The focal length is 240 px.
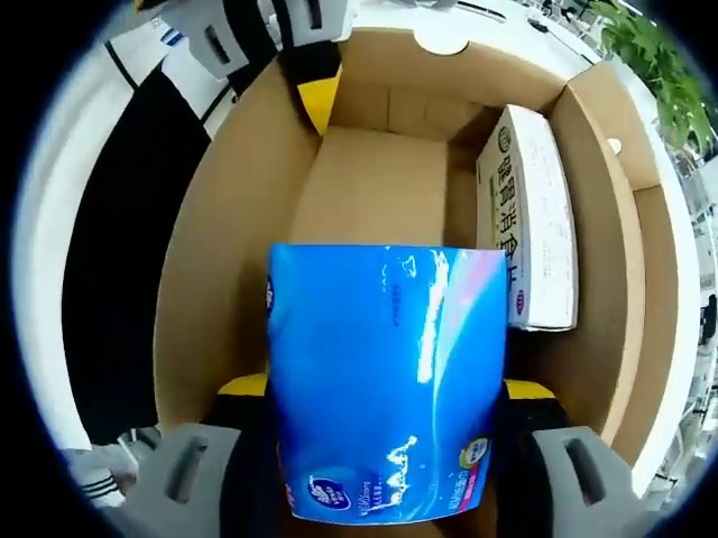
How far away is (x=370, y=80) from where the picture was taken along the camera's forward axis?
10.5 cm

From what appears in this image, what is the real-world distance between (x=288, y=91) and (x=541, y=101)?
0.14m

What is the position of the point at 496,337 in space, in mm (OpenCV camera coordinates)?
(46, 25, 81)

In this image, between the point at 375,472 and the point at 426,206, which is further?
the point at 426,206

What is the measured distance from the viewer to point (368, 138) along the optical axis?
15.4 cm

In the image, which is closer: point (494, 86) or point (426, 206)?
point (494, 86)

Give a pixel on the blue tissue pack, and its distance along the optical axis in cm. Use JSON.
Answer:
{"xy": [381, 370], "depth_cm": 7.3}

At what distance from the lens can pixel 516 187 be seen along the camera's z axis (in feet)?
0.29

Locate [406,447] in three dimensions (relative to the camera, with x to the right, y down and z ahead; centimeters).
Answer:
(1.0, 6.3, 6.8)

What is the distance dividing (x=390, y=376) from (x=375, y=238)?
0.09m

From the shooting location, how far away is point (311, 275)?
3.10 inches

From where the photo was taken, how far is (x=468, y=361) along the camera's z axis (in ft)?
0.25

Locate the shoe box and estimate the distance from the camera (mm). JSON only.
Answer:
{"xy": [224, 224], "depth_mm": 80}

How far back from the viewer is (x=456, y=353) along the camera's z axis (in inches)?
3.04

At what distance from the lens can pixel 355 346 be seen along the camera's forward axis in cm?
7.4

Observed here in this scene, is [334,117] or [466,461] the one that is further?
[334,117]

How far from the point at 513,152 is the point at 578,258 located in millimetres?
58

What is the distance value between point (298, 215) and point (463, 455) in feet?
0.52

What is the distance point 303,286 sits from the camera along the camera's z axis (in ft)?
0.26
